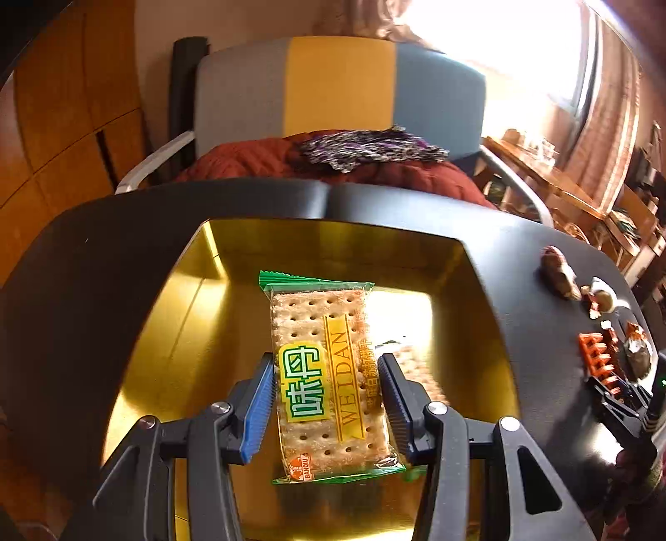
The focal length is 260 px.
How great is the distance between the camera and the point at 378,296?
25.0 centimetres

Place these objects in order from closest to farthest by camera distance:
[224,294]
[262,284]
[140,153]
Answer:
[262,284], [224,294], [140,153]

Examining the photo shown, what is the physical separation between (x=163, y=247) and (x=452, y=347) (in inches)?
14.64

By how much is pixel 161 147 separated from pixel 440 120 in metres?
0.998

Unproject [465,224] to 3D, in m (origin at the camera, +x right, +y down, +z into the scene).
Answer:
(0.224, -0.109, 0.365)

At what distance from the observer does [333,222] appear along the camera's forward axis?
0.238 m

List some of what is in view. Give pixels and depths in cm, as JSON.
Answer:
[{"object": "cracker packet", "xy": [329, 375], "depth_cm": 10.7}, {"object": "open container", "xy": [333, 237], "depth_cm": 25.2}]

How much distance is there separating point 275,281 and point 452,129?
95.7 centimetres

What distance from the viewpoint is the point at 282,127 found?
767 millimetres

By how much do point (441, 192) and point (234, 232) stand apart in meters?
0.467

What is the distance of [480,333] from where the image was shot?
0.193m

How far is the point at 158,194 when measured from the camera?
400 mm

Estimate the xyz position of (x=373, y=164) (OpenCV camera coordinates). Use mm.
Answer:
(113, -312, 567)

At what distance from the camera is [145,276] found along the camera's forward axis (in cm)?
26.5

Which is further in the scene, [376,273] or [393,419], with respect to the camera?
[376,273]

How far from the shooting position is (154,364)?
16.4 cm

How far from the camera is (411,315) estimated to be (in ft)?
0.782

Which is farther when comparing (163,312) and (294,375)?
(163,312)
